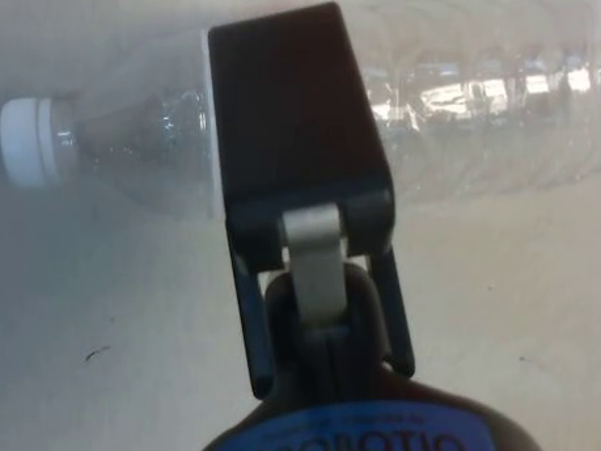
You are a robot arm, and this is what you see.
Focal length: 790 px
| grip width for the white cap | 1.0 inches |
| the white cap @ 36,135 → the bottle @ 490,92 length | 6.0 inches |
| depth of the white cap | 10.9 inches |
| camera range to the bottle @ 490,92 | 10.1 inches |
